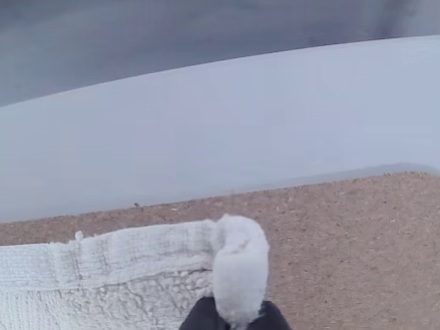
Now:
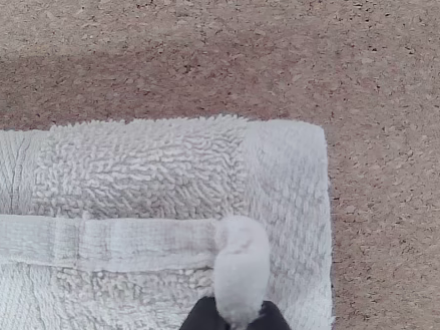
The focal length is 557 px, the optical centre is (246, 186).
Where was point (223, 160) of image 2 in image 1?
out of view
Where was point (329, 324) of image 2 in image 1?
out of view
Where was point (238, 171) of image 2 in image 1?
out of view
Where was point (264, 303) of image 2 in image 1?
on the gripper
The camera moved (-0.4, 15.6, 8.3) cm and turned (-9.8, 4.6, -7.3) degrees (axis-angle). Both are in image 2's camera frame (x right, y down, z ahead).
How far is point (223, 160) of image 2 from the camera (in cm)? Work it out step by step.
In image 1: out of view, so can't triangulate
Depth by eye ~ 13.1 cm
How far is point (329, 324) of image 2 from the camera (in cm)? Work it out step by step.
In image 1: out of view, so can't triangulate
Depth by eye ~ 13.4 cm
